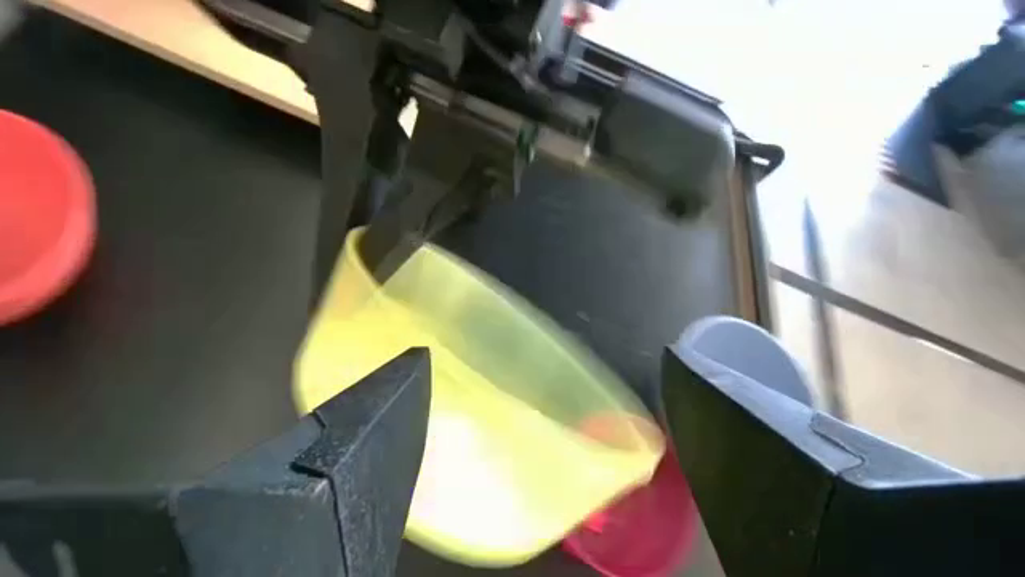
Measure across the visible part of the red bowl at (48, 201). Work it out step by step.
Actual span ≈ 11.0 cm
Edge pixels: (48, 130), (48, 303)
Span in pixels = 303 - 130 = 173 px
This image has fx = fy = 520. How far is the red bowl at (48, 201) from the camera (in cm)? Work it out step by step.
Depth = focal length * actual span / span in pixels = 520 * 11.0 / 173 = 33.1 cm
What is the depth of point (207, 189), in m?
0.422
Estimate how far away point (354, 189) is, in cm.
16.3
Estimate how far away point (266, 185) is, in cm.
44.3
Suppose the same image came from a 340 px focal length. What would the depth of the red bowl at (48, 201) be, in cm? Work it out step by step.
Depth = focal length * actual span / span in pixels = 340 * 11.0 / 173 = 21.6 cm
